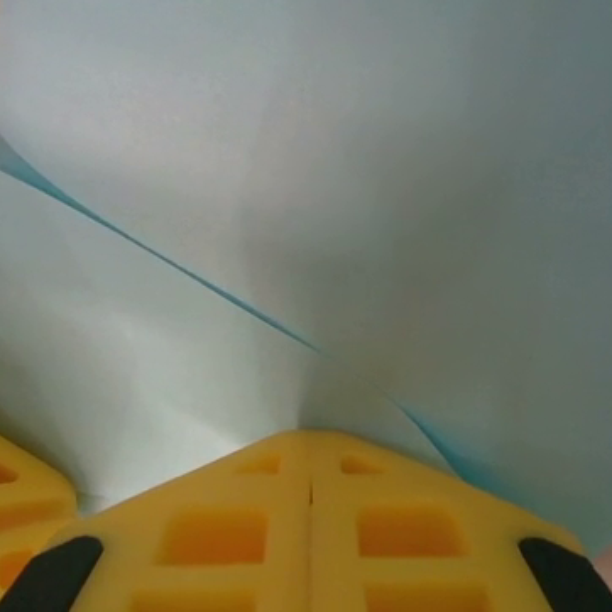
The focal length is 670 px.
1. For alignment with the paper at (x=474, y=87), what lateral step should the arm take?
right 0.015 metres
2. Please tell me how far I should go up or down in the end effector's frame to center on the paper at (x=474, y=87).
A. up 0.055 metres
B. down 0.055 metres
A.
